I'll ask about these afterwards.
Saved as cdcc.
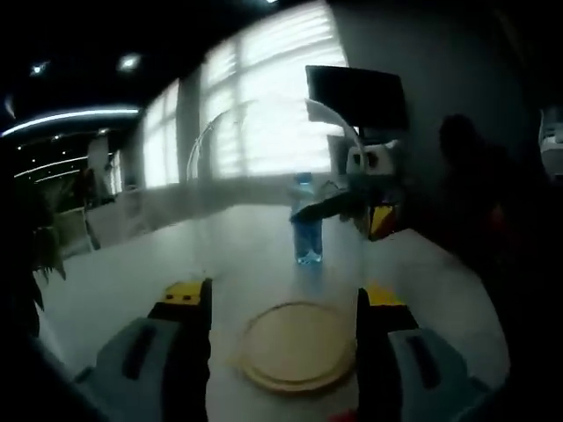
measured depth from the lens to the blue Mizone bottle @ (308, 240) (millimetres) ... 414
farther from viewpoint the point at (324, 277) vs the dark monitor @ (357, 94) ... dark monitor @ (357, 94)
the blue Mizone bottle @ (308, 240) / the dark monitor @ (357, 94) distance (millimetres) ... 921
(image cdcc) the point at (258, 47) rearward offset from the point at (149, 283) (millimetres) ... 1091
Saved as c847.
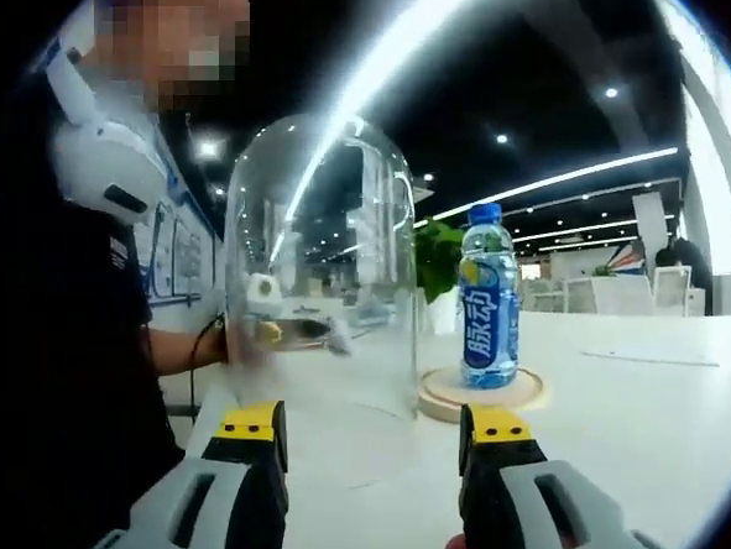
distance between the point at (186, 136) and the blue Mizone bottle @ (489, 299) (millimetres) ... 3759
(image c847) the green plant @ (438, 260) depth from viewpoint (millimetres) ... 629
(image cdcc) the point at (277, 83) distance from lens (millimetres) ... 1441
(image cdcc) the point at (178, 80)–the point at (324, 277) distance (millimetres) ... 3297
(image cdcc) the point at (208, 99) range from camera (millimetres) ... 1868
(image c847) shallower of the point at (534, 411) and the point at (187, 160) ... point at (534, 411)
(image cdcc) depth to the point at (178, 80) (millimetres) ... 2105
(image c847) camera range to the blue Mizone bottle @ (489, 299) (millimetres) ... 248
